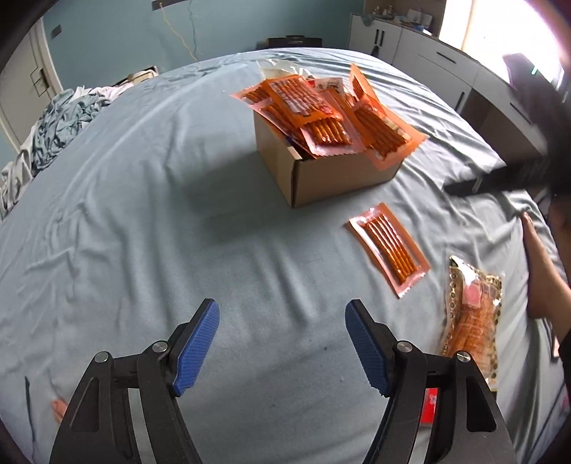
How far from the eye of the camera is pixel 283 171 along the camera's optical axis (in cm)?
23.8

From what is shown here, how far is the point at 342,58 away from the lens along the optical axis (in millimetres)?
614

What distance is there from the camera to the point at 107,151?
34.0 centimetres

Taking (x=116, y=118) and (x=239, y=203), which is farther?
(x=116, y=118)

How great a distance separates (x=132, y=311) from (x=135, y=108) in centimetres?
59.1

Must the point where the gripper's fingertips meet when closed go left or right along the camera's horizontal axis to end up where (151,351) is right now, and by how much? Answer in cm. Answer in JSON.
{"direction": "left", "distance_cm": 5.2}

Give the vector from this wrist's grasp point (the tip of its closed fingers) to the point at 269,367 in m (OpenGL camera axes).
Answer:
(-0.013, -0.081, -0.053)

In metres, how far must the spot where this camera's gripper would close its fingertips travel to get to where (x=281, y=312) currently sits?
0.085

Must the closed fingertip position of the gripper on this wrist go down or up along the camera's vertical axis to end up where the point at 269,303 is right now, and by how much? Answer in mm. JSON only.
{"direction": "down", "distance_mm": 25}

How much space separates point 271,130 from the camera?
0.732ft

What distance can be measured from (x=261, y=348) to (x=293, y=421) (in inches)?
3.22

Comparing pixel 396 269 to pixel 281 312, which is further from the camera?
pixel 396 269

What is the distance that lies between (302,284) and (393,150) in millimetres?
170

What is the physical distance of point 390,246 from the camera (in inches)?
9.75

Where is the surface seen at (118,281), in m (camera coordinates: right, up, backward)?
(-0.203, -0.046, -0.213)

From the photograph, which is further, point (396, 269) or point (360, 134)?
point (396, 269)

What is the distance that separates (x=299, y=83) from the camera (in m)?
0.229

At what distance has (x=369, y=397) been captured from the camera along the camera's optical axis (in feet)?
0.551

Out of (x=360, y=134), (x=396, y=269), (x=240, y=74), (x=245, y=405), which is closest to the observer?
(x=245, y=405)

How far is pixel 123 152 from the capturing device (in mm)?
332

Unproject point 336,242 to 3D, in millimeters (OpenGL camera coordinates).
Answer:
(61, 1, -248)

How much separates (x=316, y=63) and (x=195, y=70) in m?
0.428

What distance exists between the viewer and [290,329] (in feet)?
0.660

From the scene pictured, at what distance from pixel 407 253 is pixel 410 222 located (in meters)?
0.051

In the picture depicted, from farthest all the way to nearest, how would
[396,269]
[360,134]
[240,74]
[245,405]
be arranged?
[240,74] → [396,269] → [360,134] → [245,405]

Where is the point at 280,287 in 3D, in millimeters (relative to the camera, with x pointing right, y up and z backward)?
(-3, -44, -221)

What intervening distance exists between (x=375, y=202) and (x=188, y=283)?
25.5 centimetres
